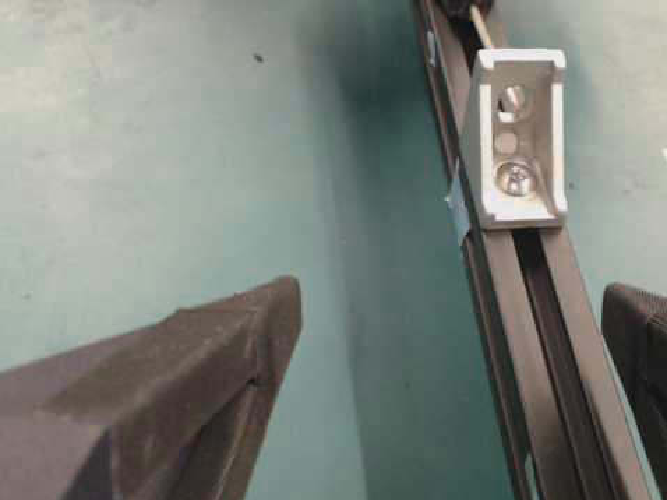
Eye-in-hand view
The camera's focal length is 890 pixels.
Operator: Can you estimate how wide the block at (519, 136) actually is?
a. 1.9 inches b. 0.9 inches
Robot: b
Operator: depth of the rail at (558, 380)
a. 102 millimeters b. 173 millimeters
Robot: b
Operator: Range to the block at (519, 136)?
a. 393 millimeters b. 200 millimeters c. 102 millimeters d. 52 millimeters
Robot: b
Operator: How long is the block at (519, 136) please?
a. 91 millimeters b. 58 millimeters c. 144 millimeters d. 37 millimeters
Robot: d
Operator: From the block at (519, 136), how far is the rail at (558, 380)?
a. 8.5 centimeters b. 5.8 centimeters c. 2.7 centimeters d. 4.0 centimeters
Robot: b
